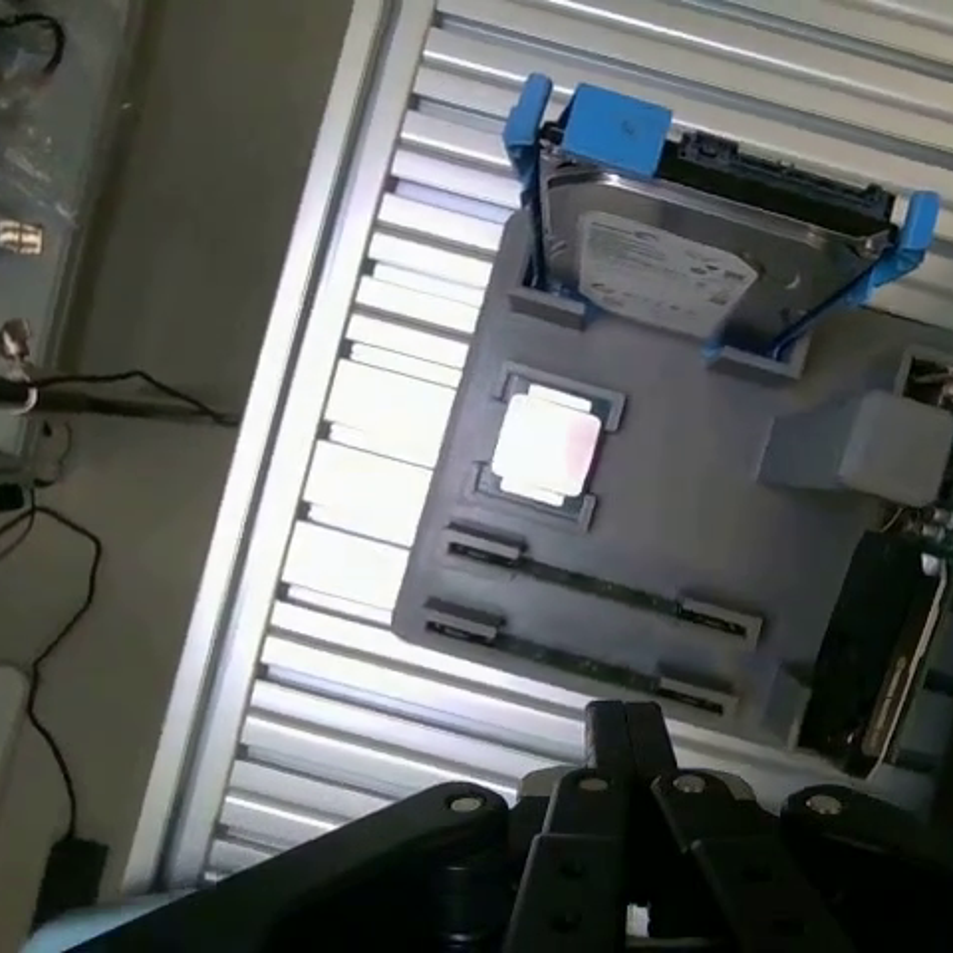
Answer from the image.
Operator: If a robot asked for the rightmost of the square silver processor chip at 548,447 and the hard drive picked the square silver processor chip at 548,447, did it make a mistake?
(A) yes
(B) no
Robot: A
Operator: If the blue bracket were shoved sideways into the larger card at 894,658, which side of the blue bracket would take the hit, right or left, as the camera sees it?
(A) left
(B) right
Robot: B
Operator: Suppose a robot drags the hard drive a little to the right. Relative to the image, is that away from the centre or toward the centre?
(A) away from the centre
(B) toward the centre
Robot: A
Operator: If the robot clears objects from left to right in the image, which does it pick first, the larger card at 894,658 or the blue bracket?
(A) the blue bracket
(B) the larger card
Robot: A
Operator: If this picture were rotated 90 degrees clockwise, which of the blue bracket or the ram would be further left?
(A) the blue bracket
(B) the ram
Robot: B
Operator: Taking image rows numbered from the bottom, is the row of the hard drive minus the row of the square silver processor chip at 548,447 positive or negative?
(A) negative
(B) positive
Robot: B
